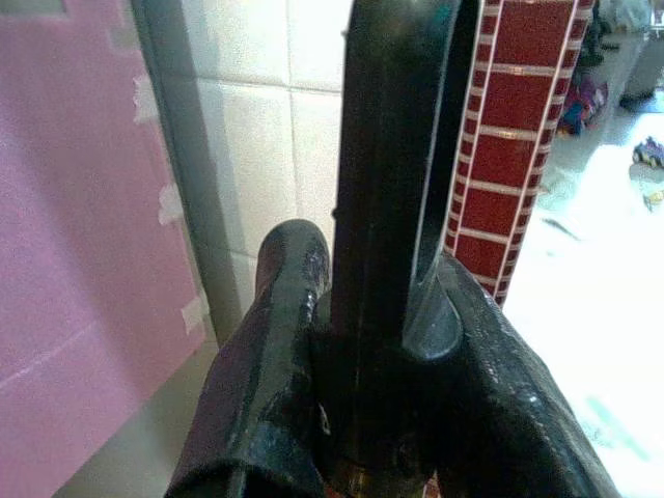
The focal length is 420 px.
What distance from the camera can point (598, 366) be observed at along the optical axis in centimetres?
104.1

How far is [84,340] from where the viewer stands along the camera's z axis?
13.85 inches

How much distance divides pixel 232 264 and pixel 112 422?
27.4cm

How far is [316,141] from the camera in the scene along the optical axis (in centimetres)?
44.6

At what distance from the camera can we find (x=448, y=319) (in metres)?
0.063

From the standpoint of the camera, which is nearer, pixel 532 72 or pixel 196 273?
pixel 532 72

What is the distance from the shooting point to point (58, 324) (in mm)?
327

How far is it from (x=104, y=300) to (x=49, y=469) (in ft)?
0.460

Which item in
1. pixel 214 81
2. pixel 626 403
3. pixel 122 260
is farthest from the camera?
pixel 626 403

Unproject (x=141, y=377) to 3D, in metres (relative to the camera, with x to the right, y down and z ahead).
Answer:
(-0.193, 0.129, 0.422)

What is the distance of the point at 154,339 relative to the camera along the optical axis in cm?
42.9

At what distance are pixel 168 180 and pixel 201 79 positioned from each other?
142 millimetres

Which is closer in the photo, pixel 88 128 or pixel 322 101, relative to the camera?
pixel 88 128

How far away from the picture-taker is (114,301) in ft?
1.223

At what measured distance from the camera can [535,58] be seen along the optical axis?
32.5 centimetres

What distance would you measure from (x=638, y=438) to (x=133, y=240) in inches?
41.35

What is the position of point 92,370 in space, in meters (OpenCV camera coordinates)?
(-0.210, 0.106, 0.366)

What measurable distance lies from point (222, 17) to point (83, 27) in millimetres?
157

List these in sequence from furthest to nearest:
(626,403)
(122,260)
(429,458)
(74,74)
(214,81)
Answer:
(626,403) → (214,81) → (122,260) → (74,74) → (429,458)

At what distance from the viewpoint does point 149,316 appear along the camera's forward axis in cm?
41.8

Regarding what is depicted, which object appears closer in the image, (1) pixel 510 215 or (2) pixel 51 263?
(2) pixel 51 263

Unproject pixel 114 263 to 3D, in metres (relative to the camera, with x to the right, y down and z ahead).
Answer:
(-0.191, 0.012, 0.365)

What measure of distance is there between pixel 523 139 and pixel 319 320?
357 millimetres
